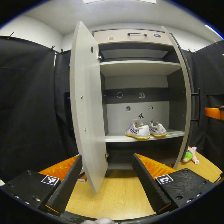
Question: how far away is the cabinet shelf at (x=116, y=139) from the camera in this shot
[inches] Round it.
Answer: 20 in.

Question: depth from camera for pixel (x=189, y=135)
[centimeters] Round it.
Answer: 40 cm.

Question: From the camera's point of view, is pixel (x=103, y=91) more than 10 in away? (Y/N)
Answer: Y.

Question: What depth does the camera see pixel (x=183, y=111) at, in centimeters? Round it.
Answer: 47 cm.

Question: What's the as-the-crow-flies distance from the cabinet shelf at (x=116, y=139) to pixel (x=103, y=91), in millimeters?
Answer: 321 mm.

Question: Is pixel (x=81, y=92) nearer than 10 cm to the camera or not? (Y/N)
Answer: N.

